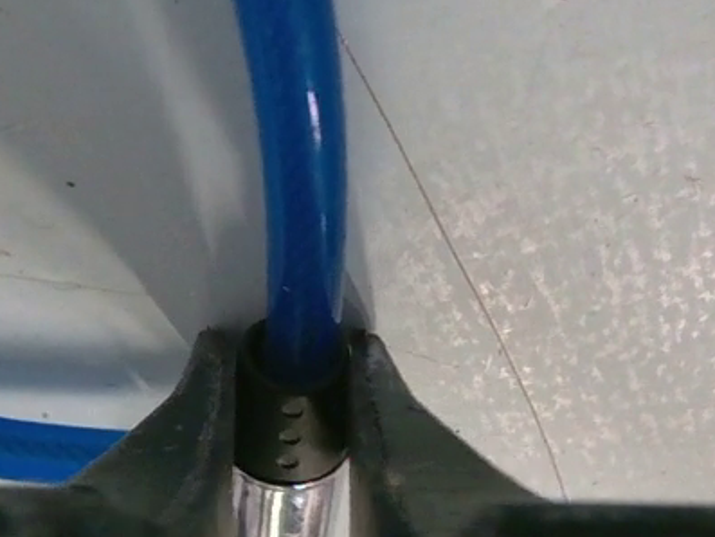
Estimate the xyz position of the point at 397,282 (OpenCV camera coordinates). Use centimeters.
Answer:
(0.7, 0.2, 13.8)

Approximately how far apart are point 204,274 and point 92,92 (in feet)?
0.126

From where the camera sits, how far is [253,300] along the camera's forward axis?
0.140 meters

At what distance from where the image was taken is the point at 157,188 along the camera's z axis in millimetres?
122

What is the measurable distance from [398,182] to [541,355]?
51 mm

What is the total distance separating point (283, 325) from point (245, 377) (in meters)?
0.013

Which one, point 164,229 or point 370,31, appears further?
point 164,229

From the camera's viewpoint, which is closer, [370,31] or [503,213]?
[370,31]

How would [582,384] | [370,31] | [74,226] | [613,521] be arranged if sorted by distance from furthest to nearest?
[582,384] > [74,226] > [370,31] > [613,521]

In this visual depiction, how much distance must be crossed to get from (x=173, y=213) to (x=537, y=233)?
0.060m

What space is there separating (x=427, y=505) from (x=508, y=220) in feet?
0.217

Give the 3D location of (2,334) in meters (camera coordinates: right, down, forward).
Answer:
(-0.068, 0.013, 0.144)

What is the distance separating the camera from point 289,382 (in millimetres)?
132

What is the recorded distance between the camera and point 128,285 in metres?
0.137

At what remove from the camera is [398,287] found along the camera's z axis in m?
0.139

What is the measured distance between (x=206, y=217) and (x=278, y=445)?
0.135 feet

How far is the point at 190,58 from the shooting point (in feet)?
0.352

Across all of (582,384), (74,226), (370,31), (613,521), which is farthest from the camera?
(582,384)

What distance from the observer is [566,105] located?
4.53 inches

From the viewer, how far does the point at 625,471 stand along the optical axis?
0.181m

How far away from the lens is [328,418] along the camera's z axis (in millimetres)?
133

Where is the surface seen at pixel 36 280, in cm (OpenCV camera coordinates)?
(-5.8, 0.2, 13.5)

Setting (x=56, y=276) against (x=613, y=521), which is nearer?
(x=613, y=521)
